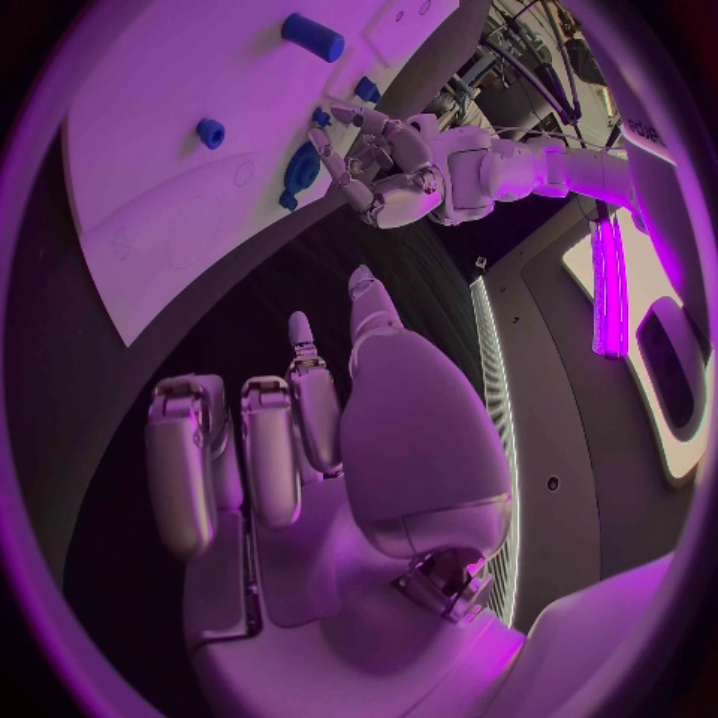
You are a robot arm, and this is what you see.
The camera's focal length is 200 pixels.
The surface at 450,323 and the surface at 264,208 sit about 173 centimetres from each other.
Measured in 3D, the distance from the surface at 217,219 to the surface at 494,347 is 256 centimetres.
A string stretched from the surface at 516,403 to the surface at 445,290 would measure 114 centimetres.
